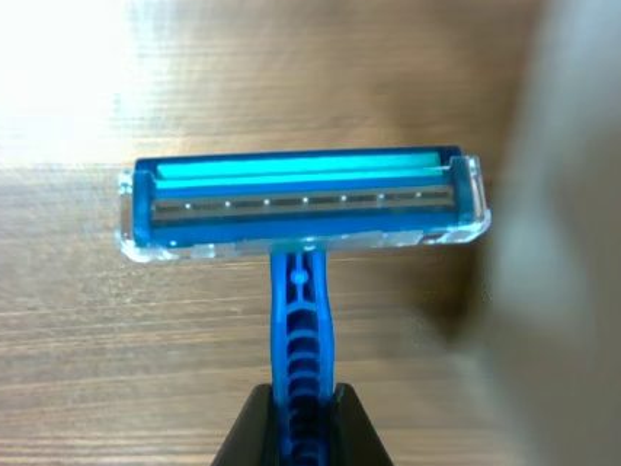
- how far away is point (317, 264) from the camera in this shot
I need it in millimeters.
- 78 millimeters
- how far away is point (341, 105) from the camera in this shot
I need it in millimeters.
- 158 millimeters
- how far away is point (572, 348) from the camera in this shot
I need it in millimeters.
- 200 millimeters
